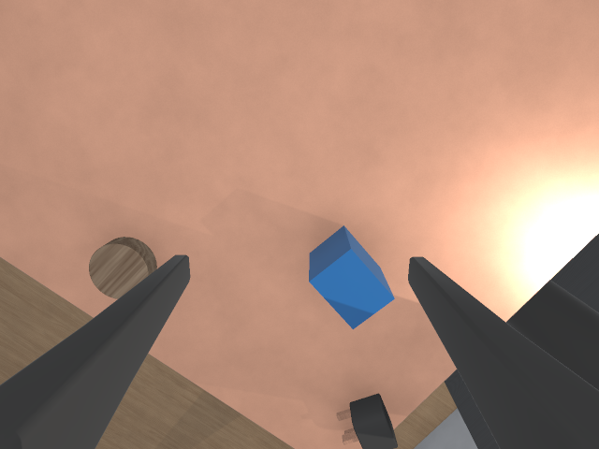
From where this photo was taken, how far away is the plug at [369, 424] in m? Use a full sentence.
The photo places the plug at [369, 424] at a depth of 0.344 m.
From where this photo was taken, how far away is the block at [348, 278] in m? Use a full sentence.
The photo places the block at [348, 278] at a depth of 0.279 m.
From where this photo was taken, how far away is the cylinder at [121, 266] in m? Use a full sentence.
The photo places the cylinder at [121, 266] at a depth of 0.325 m.
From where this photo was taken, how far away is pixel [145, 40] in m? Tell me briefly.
The photo places pixel [145, 40] at a depth of 0.297 m.
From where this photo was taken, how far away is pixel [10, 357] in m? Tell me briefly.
The photo places pixel [10, 357] at a depth of 1.401 m.
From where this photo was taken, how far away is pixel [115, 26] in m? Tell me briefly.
The photo places pixel [115, 26] at a depth of 0.295 m.
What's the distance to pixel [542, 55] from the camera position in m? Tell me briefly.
The z-distance from the camera to pixel [542, 55] is 0.293 m.
